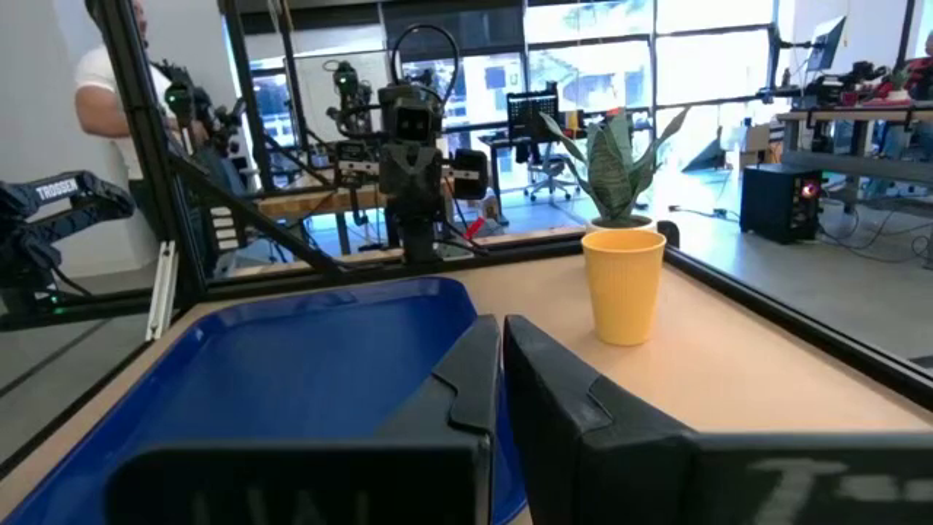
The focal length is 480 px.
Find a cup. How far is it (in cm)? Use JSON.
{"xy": [623, 253], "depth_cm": 46.4}
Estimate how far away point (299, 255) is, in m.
0.77
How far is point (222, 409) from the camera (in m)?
0.48
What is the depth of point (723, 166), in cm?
491.1
